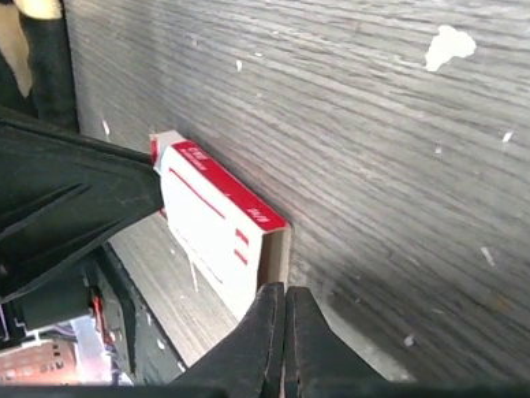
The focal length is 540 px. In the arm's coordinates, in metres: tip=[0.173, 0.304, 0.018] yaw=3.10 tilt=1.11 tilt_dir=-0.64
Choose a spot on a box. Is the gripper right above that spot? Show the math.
Box: at (235, 240)
Spot straight below the gripper: (313, 290)
Offset right in the image ≈ -0.024 m
Offset up in the image ≈ 0.010 m
Image right, in the arm's axes = (cos(yaw), sin(yaw)) = (cos(3.10), sin(3.10)) = (-0.999, 0.042)
Image up, in the arm's axes = (-sin(yaw), cos(yaw)) = (-0.042, -0.999)
Move = offset right · image right + offset up · image up = -0.024 · (-0.999, 0.042) + 0.010 · (-0.042, -0.999) = (0.024, -0.011) m
Target = tip + move = (0.173, 0.304) + (0.024, -0.011) = (0.197, 0.293) m
Distance to move = √(0.024² + (-0.011)²) = 0.026 m
Lined up (within 0.02 m)? 0.026 ≥ 0.02, so no
